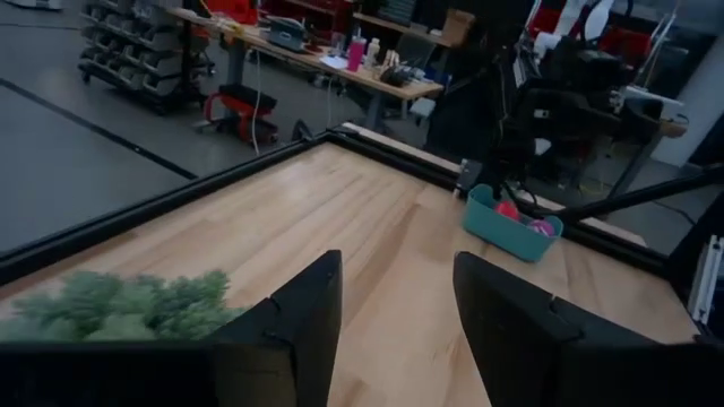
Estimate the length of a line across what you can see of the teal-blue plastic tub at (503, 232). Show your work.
True span: about 14.2 cm
Edges: (466, 205), (551, 244)
Span in the image = sqrt((551 - 466)^2 + (244 - 205)^2) = 94 px
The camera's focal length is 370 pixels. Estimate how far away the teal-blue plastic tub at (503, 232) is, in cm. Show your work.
Distance from the camera = focal length * true span / span in the image = 370 * 14.2 / 94 = 55.9 cm
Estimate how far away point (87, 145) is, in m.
2.225
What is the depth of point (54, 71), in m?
3.094
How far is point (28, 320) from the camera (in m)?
0.165
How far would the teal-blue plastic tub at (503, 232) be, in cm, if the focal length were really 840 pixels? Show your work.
Distance from the camera = focal length * true span / span in the image = 840 * 14.2 / 94 = 126.9 cm
